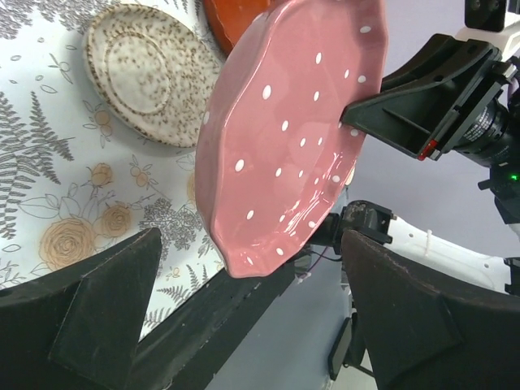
- end effector lateral offset to the speckled beige plate at 149,65 (cm; positive means right): -9
- distance from fingertips to the pink plate at 277,158 (cm): 7
- gripper approach distance the speckled beige plate at 149,65 (cm): 18
